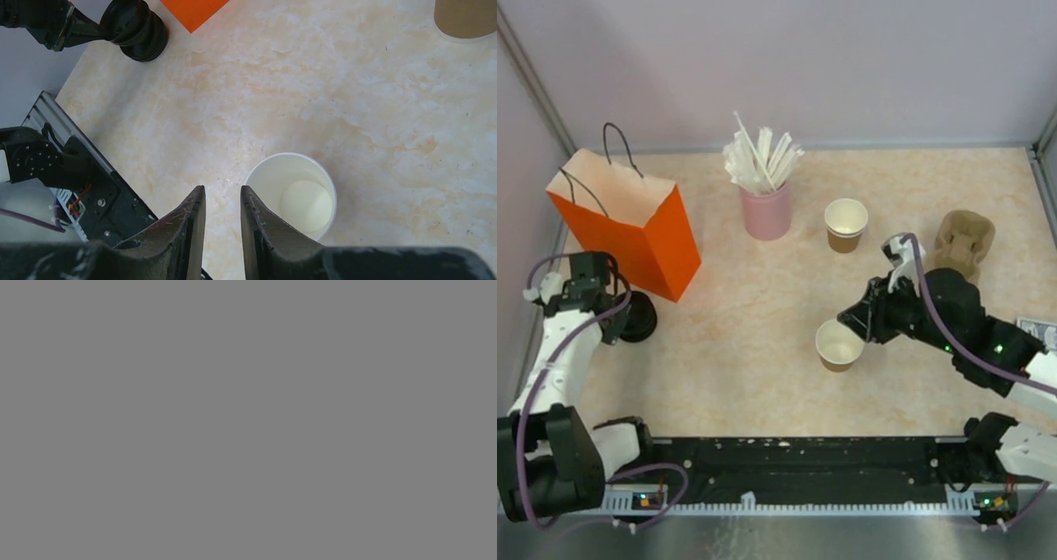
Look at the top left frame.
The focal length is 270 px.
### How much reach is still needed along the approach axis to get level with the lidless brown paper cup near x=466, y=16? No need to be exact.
Around 0.18 m to go.

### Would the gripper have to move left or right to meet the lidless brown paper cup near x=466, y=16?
Right, I think.

